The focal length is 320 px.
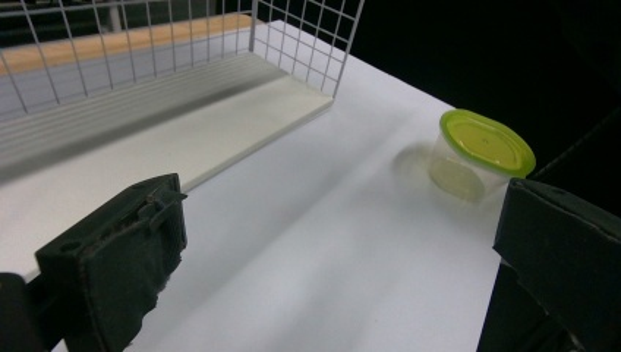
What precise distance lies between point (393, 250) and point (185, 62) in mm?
341

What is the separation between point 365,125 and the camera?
41.9 cm

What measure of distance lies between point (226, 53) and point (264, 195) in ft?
0.82

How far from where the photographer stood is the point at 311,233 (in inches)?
10.76

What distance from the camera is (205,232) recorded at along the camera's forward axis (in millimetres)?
251

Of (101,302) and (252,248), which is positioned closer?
(101,302)

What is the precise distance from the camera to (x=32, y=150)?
0.827ft

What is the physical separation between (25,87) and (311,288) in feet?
1.10

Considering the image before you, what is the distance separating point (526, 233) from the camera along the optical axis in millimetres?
76

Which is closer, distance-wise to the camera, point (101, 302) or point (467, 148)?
point (101, 302)

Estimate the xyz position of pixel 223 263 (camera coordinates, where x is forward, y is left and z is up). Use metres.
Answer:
(0.235, 0.065, -0.064)

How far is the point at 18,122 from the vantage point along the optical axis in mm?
269

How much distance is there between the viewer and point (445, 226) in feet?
1.04

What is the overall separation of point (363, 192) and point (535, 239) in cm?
25.1

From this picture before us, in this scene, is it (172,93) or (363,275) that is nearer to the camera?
(363,275)

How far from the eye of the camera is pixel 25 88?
0.31 meters

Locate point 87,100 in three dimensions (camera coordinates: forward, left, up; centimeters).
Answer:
(30.9, 21.9, 7.4)
